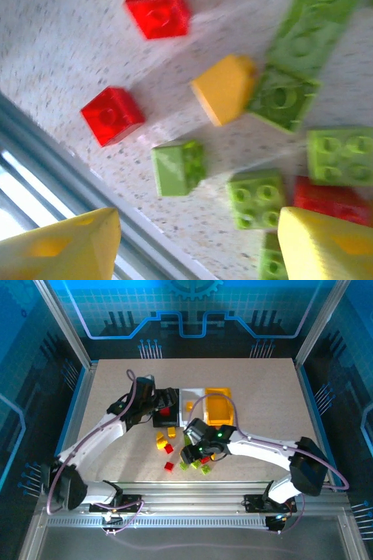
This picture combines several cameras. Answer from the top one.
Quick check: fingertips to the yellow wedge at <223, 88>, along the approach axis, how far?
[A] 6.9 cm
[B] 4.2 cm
A
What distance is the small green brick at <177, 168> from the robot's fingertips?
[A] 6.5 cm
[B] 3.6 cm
A
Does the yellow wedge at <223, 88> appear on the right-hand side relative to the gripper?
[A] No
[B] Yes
B
